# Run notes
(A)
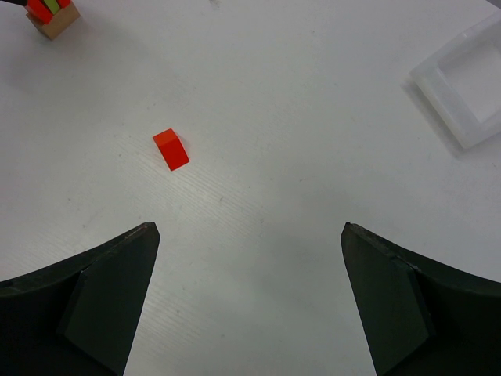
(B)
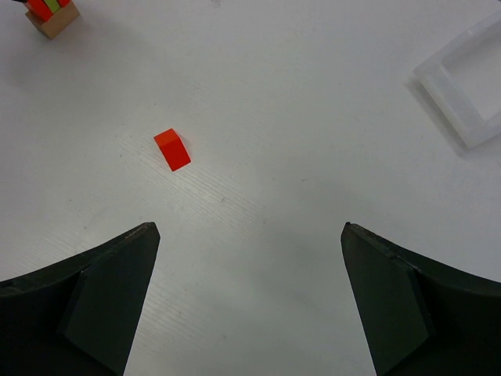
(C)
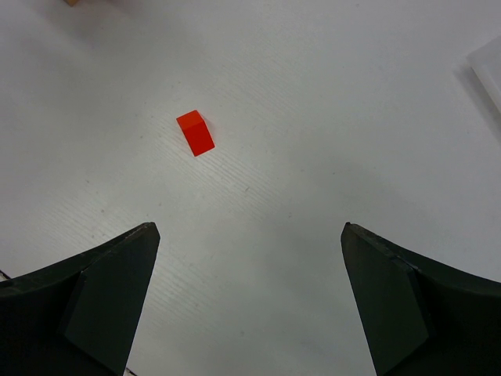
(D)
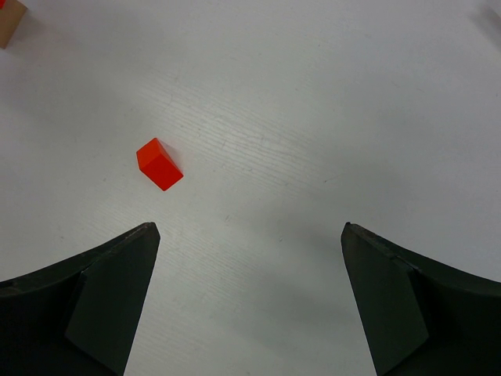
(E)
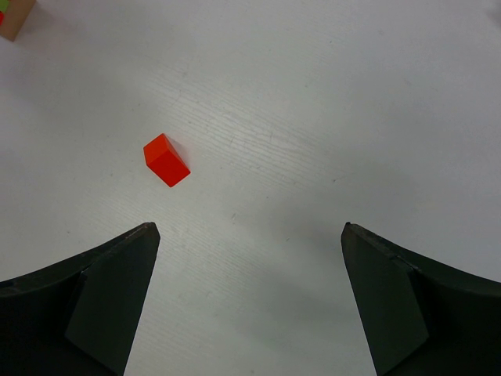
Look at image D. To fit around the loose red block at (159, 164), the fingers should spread 2.7 cm.
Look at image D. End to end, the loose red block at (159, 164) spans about 4.7 cm.
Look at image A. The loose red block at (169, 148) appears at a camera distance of 34.6 cm.
